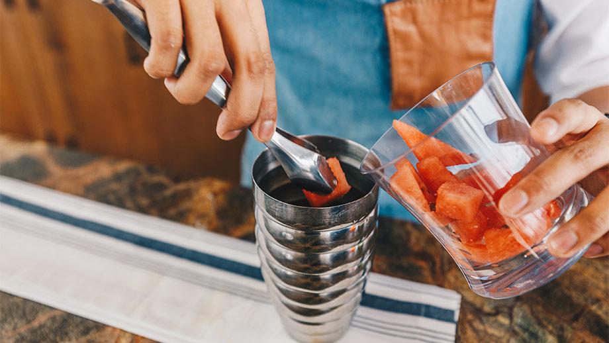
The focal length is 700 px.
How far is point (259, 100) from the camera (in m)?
0.393
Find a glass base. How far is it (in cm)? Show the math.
Pixel: (526, 262)
Endpoints: (481, 295), (591, 198)
Size in pixels = sqrt((591 - 481)**2 + (295 - 198)**2) = 147 px
Actual size ~ 8.3 cm
Distance = focal length * actual size / size in pixels = 700 * 8.3 / 147 = 39.5 cm
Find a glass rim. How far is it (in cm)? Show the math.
Pixel: (435, 130)
Endpoints: (361, 172), (494, 63)
Size in pixels = sqrt((494 - 361)**2 + (172 - 63)**2) = 172 px
Actual size ~ 8.4 cm
Distance = focal length * actual size / size in pixels = 700 * 8.4 / 172 = 34.2 cm
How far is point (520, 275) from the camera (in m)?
0.392
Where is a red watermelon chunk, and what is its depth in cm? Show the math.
Pixel: (430, 146)
Endpoints: (393, 127), (472, 162)
Size in pixels = sqrt((472 - 393)**2 + (162 - 127)**2) = 86 px
Actual size ~ 4.5 cm
Distance = focal length * actual size / size in pixels = 700 * 4.5 / 86 = 36.6 cm
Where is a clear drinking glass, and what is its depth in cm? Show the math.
Pixel: (475, 173)
Endpoints: (425, 98), (535, 287)
Size in pixels = sqrt((535 - 425)**2 + (287 - 98)**2) = 219 px
Actual size ~ 11.6 cm
Distance = focal length * actual size / size in pixels = 700 * 11.6 / 219 = 37.1 cm
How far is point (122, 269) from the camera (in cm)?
51.3
